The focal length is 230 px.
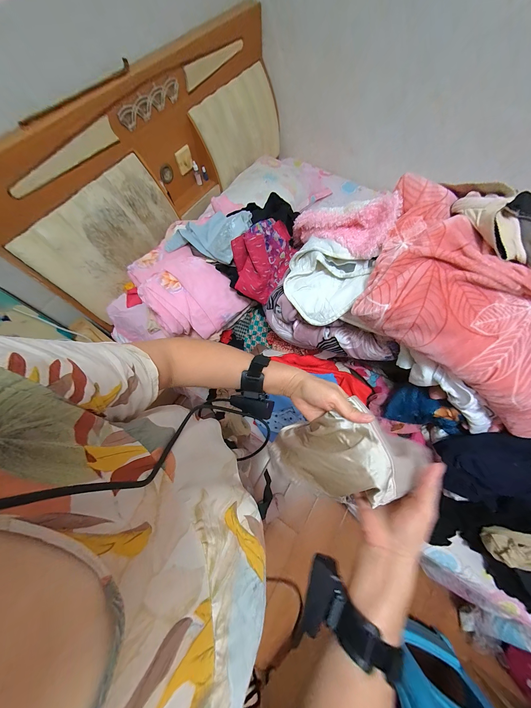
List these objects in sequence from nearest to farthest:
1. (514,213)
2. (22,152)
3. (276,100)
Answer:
(514,213) → (22,152) → (276,100)

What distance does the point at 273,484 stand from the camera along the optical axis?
1193 mm

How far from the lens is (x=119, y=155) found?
0.849m

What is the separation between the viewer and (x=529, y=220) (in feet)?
1.204

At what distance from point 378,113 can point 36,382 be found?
1.955 metres

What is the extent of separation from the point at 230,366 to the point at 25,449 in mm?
227

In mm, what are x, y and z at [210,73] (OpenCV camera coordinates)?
(-259, -1313, 1061)

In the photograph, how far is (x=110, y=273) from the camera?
90.5 centimetres

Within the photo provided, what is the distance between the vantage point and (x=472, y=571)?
684mm

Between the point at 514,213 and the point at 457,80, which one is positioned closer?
the point at 514,213

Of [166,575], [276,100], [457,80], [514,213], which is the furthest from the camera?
[276,100]

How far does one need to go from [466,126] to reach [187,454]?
188.1 centimetres

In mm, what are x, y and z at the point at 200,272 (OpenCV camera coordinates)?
(-219, -275, 768)

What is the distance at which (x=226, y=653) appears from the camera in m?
0.177

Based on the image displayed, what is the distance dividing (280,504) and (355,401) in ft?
3.662

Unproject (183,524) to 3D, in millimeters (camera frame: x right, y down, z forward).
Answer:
(-77, 160, 212)

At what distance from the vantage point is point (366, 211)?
1.587ft

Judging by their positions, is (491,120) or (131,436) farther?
(491,120)

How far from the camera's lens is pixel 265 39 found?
3.735 feet

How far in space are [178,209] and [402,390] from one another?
4.058 feet

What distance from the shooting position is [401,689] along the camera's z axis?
71.5 cm

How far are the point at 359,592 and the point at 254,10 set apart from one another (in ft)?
7.604
